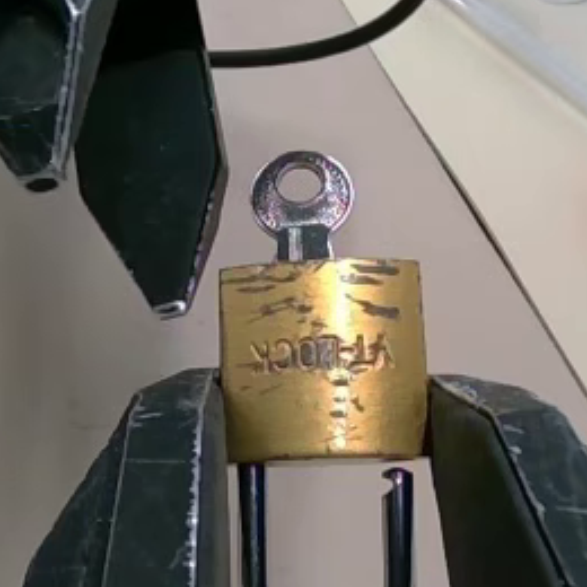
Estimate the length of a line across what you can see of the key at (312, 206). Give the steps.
True size ≈ 1.3 cm
Edge pixels: (253, 206), (351, 206)
Size in the image = 351 - 253 = 98 px
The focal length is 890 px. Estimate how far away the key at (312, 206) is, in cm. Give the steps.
Depth = focal length × true size / size in the image = 890 × 1.3 / 98 = 11.8 cm
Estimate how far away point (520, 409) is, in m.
0.086
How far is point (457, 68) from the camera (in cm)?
42.9
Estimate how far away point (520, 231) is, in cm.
36.6
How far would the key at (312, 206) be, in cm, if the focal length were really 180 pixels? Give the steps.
Depth = focal length × true size / size in the image = 180 × 1.3 / 98 = 2.4 cm
